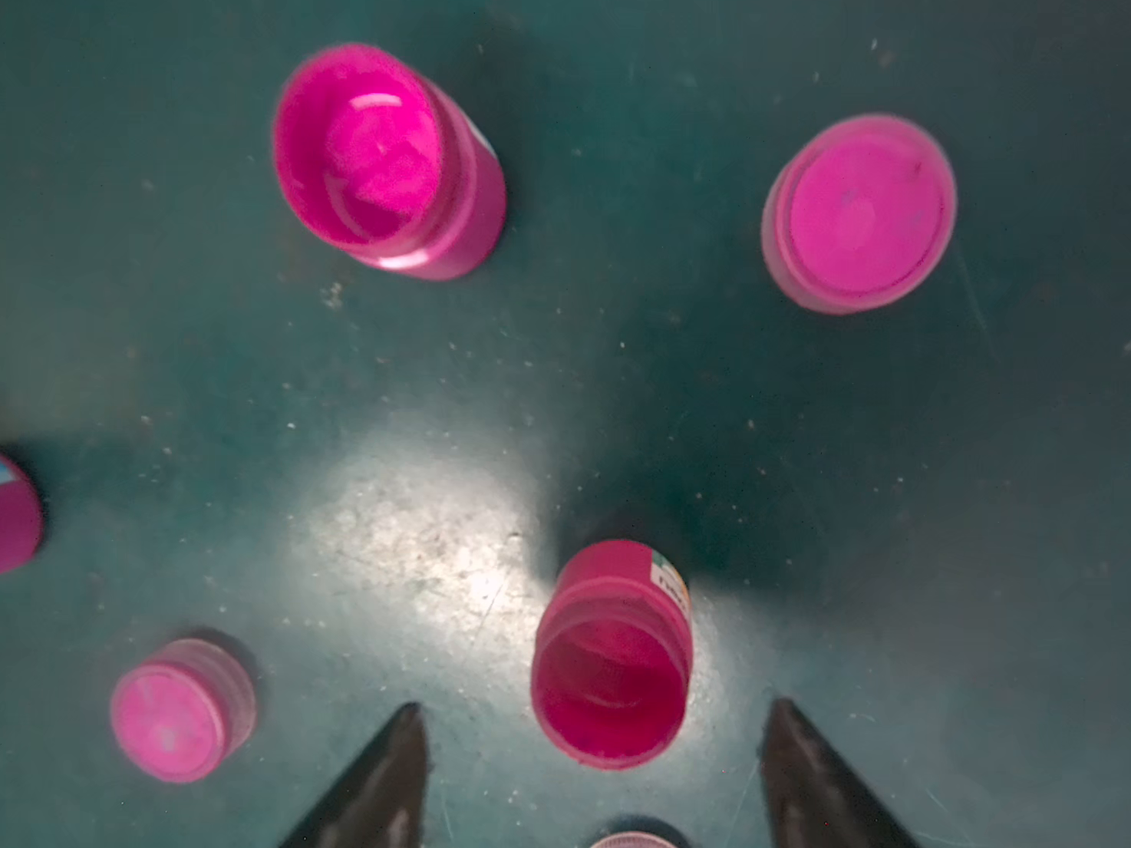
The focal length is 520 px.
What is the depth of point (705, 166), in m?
0.112
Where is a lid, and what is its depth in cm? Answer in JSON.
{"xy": [169, 722], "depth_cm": 13.5}
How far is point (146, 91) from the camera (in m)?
0.123
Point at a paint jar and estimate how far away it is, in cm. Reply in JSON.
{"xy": [384, 159], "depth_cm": 9.3}
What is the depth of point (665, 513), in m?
0.124
